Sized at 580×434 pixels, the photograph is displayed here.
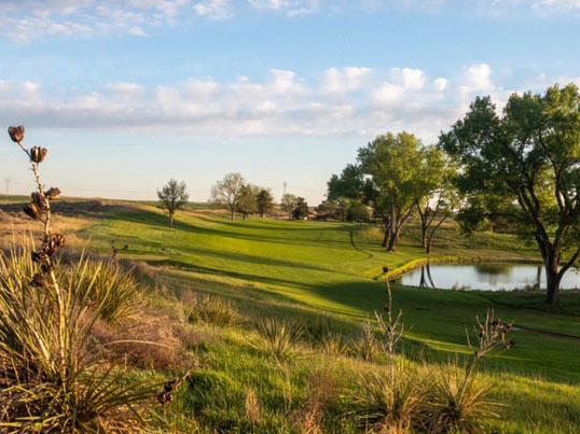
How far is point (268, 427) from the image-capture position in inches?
196

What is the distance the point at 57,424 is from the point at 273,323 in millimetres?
8801

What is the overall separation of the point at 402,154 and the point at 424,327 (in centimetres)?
4563

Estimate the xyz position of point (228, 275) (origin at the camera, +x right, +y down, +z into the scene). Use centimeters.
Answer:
(-358, 339, 2813)

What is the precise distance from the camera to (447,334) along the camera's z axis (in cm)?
1813

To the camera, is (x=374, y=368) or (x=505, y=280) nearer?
(x=374, y=368)

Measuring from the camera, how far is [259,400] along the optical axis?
576 cm

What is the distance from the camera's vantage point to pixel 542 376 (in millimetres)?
10516

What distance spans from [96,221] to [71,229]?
11.1 meters

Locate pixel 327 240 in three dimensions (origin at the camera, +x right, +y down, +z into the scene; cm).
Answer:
(520, 333, 6746)

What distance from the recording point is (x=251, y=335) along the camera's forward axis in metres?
10.2

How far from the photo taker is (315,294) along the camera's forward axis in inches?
1056

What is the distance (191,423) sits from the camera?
16.2ft

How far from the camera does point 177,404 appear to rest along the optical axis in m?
5.50

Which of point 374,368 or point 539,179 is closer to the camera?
point 374,368

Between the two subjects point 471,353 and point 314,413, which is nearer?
point 314,413

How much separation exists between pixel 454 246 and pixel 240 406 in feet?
233

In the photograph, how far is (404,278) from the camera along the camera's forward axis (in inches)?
1779

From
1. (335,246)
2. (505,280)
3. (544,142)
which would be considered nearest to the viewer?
(544,142)

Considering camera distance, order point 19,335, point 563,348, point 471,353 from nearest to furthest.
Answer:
point 19,335
point 471,353
point 563,348

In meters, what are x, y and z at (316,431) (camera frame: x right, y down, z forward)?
(0.26, 2.12, 4.72)

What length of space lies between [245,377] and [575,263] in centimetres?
3006

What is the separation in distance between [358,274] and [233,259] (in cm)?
1068
